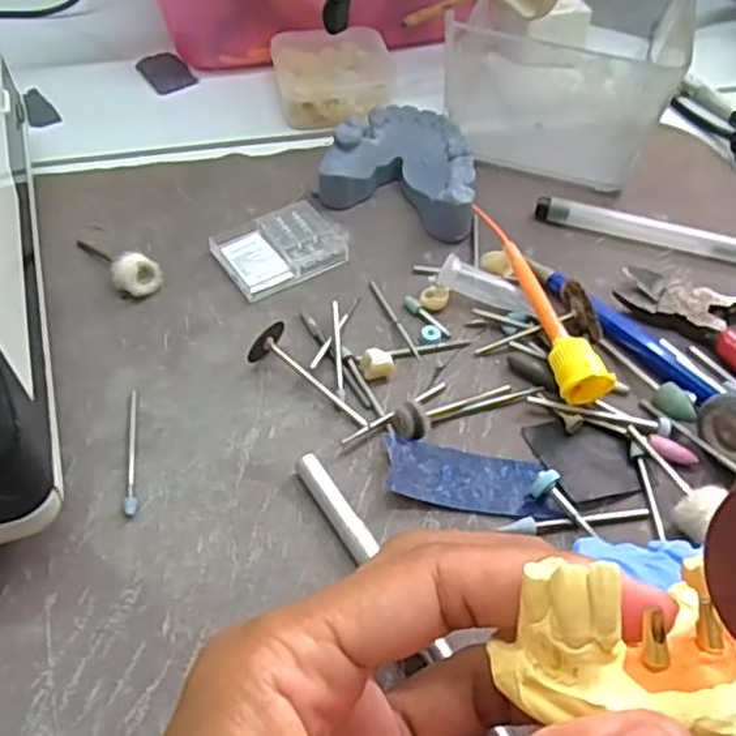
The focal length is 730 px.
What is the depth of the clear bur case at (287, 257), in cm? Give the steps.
Endpoints: (226, 274), (339, 225)
Physical size ≈ 4.8 cm
Apparent size = √((339 − 226)² + (274 − 225)²) = 123 px
Distance from the camera = focal length × physical size ÷ apparent size = 730 × 4.8 ÷ 123 = 28.5 cm
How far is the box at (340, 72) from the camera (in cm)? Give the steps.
Endpoints: (274, 76), (395, 76)
Physical size ≈ 5.8 cm
Apparent size = 395 − 274 = 121 px
Distance from the camera = focal length × physical size ÷ apparent size = 730 × 5.8 ÷ 121 = 35.0 cm
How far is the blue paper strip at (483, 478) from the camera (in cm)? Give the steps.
Endpoints: (387, 479), (560, 510)
Physical size ≈ 5.5 cm
Apparent size = √((560 − 387)² + (510 − 479)²) = 176 px
Distance from the camera = focal length × physical size ÷ apparent size = 730 × 5.5 ÷ 176 = 22.8 cm
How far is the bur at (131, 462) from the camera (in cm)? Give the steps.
Endpoints: (131, 391), (130, 518)
Physical size ≈ 4.0 cm
Apparent size = √((131 − 130)² + (518 − 391)²) = 127 px
Distance from the camera = focal length × physical size ÷ apparent size = 730 × 4.0 ÷ 127 = 23.0 cm
